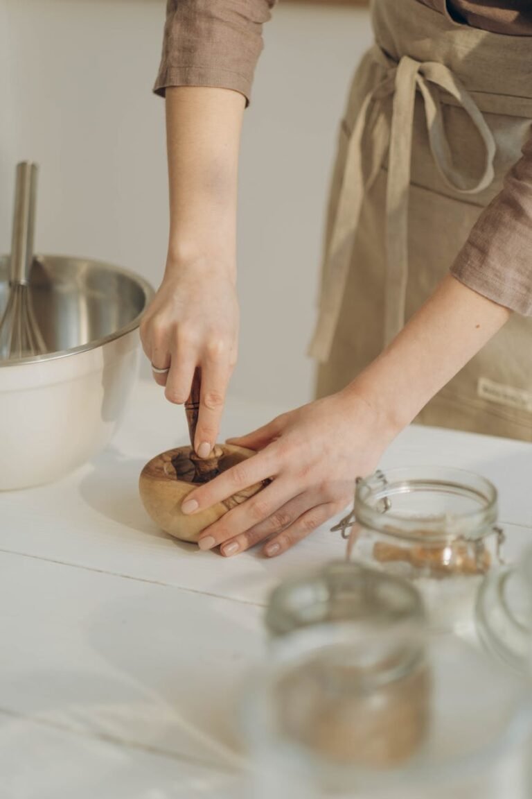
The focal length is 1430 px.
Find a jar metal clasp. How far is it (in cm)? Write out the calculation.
Location: (352, 514)
Opposite edges: (341, 532), (385, 476)
Size in pixels = √((385 − 341)² + (532 − 476)²) = 71 px
Physical size ≈ 5.5 cm
Distance from the camera = focal length × physical size / size in pixels = 1430 × 5.5 / 71 = 110.8 cm
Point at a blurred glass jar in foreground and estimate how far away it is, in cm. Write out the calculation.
Location: (370, 668)
Opposite edges: (331, 562), (380, 766)
Size in pixels = √((380 − 331)² + (766 − 562)²) = 210 px
Physical size ≈ 12.0 cm
Distance from the camera = focal length × physical size / size in pixels = 1430 × 12.0 / 210 = 81.7 cm
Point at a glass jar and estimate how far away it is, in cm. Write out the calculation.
Location: (428, 535)
Opposite edges: (370, 476), (478, 588)
Size in pixels = √((478 − 370)² + (588 − 476)²) = 156 px
Physical size ≈ 10.6 cm
Distance from the camera = focal length × physical size / size in pixels = 1430 × 10.6 / 156 = 97.2 cm
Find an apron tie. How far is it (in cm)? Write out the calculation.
Location: (395, 184)
Opposite edges: (326, 359), (436, 62)
Size in pixels = √((436 − 326)² + (359 − 62)²) = 317 px
Physical size ≈ 32.2 cm
Distance from the camera = focal length × physical size / size in pixels = 1430 × 32.2 / 317 = 145.3 cm
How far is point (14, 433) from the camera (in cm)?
118.4
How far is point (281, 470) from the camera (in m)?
1.130
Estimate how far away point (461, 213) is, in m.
1.430
